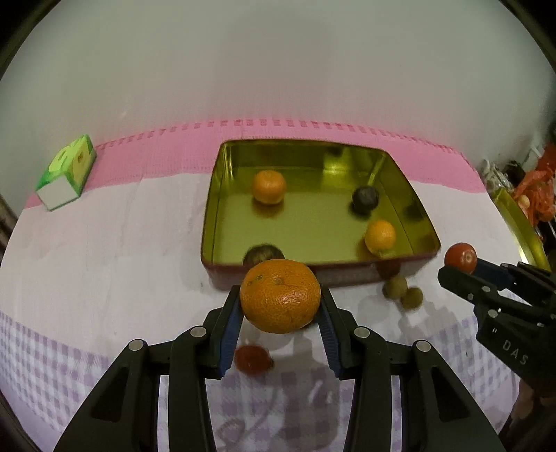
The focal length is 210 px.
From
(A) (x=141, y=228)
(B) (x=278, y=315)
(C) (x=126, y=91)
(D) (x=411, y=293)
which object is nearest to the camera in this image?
(B) (x=278, y=315)

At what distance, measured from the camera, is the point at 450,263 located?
0.13 meters

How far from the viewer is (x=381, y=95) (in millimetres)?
333

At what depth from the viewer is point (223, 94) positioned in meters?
0.32

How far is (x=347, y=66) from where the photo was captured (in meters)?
0.29

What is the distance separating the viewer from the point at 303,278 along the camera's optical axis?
0.340 feet

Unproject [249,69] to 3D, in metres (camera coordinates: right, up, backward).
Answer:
(-0.050, 0.290, -0.289)

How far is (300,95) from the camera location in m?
0.34

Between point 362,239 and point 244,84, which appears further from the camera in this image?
point 244,84

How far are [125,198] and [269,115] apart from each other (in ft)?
0.98

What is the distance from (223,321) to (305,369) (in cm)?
11.5

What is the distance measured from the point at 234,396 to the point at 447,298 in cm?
26.0

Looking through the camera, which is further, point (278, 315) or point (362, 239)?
point (362, 239)

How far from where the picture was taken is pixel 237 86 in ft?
1.03

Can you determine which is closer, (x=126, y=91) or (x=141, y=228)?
(x=141, y=228)

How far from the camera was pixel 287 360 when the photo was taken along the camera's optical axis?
0.16 m

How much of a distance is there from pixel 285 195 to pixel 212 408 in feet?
0.81

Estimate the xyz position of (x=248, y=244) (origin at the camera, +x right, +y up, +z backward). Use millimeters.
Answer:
(-31, -10, -222)

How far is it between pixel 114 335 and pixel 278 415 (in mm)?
171

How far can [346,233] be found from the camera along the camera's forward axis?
0.790ft

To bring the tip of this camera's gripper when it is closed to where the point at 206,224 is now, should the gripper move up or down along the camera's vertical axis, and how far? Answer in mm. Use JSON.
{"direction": "up", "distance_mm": 44}

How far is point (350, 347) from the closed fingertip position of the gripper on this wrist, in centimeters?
6.7

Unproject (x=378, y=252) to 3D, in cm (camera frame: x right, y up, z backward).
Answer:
(10.6, -1.8, -21.1)

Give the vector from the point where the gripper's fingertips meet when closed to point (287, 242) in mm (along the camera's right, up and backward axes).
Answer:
(10, 27, -97)

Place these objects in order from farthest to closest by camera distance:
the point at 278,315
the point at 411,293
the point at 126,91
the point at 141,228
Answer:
the point at 126,91, the point at 141,228, the point at 411,293, the point at 278,315

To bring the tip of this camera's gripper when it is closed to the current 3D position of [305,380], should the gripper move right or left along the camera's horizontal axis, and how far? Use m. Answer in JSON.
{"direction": "right", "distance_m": 0.023}

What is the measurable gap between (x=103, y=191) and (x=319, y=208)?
334 millimetres
